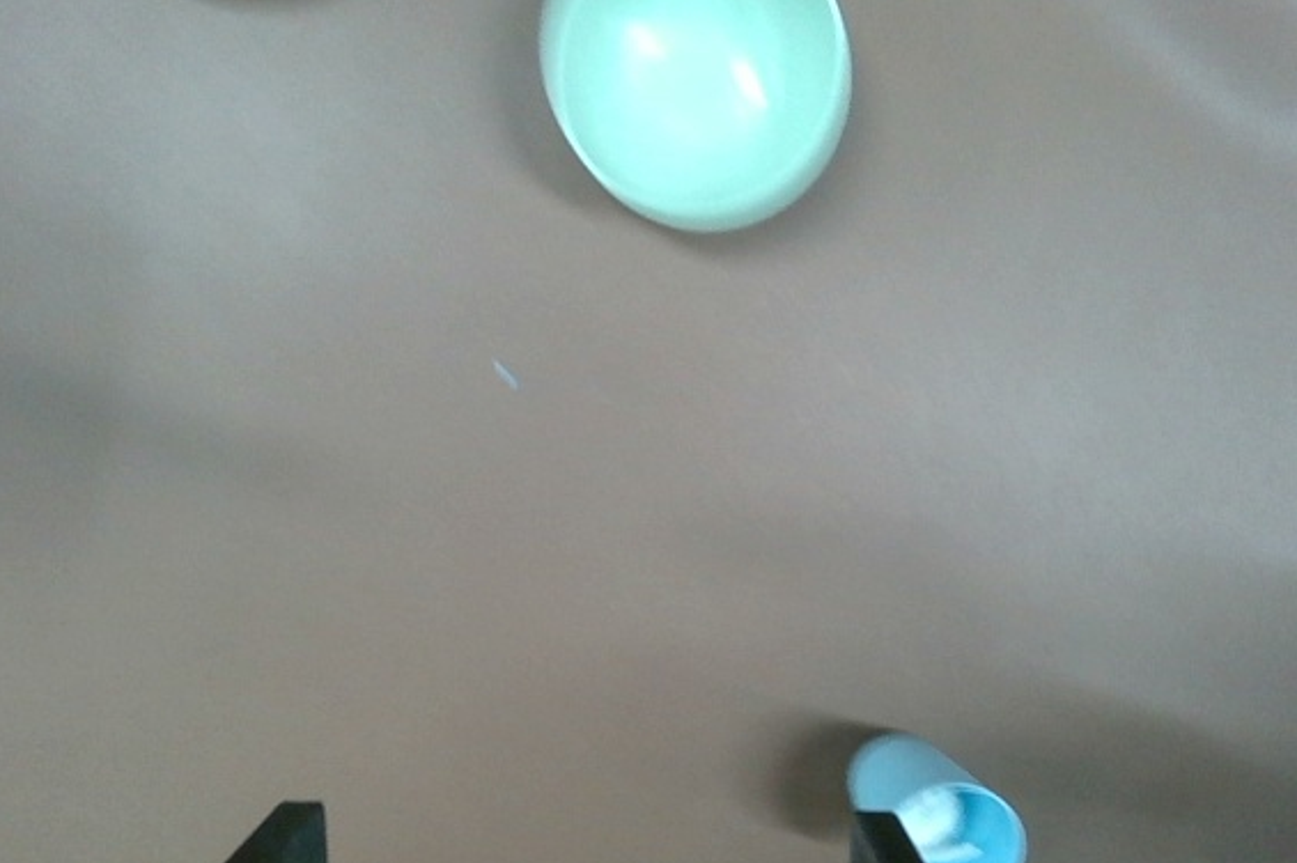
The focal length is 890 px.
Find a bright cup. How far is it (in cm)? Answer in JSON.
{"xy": [696, 76], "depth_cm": 43.7}
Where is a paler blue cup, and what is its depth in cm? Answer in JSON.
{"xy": [967, 834], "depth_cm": 48.5}
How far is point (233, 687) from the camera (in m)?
0.495
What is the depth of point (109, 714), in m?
0.494
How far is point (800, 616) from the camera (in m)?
0.511
